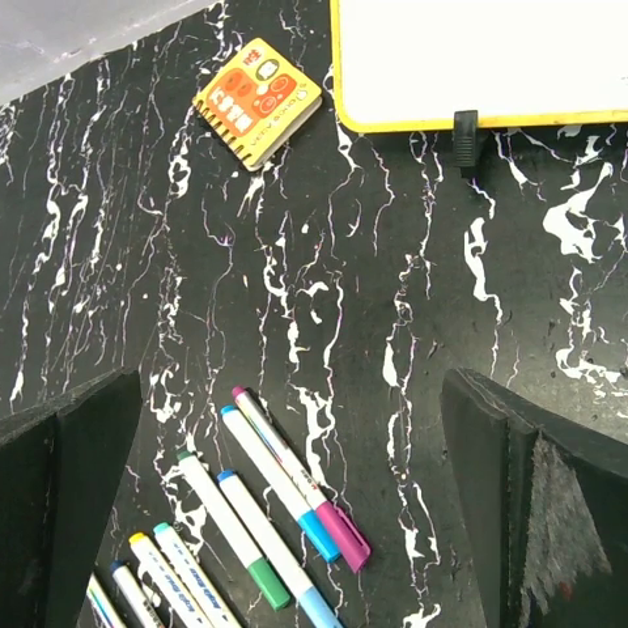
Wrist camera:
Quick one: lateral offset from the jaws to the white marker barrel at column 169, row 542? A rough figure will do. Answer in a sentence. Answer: Measured left/right from the fingertips, the white marker barrel at column 169, row 542 sits 4 inches to the left.
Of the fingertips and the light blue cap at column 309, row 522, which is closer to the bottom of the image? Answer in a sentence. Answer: The light blue cap at column 309, row 522 is closer to the bottom edge than the fingertips.
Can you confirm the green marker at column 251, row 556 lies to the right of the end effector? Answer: No
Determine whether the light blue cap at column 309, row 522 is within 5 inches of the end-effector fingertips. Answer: No
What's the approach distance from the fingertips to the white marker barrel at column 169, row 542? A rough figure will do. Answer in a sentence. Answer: Depth-wise, along the approach, the white marker barrel at column 169, row 542 lies in front of the fingers by 1 inch.
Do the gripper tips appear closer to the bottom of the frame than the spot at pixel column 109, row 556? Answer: No.
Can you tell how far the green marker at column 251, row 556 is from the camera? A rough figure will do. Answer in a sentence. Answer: Along the camera's viewing axis, the green marker at column 251, row 556 is 13 inches out.
